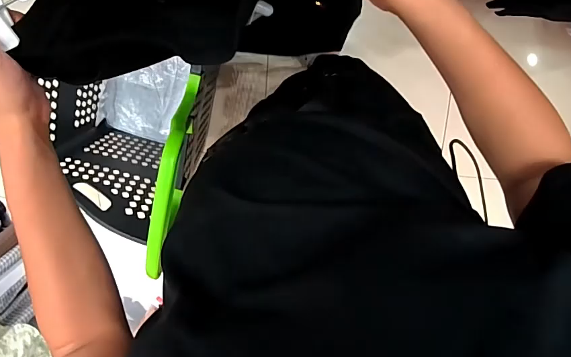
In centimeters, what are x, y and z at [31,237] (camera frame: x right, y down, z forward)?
(-20.6, 5.3, 29.2)

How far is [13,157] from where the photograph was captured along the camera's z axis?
272 mm

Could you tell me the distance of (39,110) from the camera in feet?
0.940

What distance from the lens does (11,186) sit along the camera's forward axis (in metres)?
0.282

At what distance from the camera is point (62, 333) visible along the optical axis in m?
0.313

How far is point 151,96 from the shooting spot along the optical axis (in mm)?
1204

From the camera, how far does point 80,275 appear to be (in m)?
0.318

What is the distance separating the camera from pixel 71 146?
104.6 centimetres

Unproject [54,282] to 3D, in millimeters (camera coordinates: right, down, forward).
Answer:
(-189, 92, 301)

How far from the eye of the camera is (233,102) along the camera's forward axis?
1287mm

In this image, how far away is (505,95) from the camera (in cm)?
28.6
